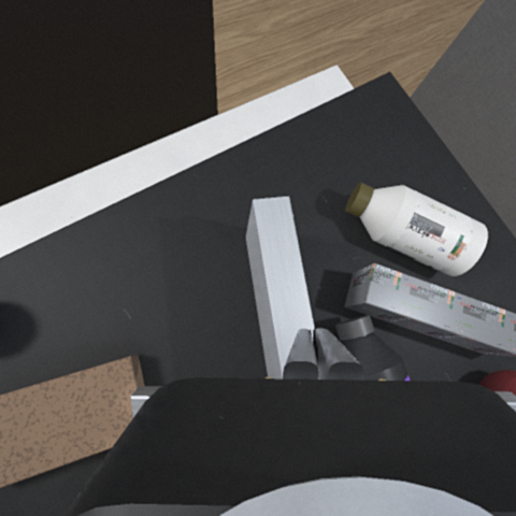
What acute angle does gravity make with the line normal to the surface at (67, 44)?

90 degrees.

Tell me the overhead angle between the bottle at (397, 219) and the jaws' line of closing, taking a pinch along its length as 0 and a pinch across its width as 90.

21 degrees.

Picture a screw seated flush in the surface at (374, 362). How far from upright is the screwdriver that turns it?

33 degrees.

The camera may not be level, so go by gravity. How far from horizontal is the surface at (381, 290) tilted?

0 degrees.

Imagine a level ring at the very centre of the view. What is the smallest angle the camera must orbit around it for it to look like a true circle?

14 degrees.

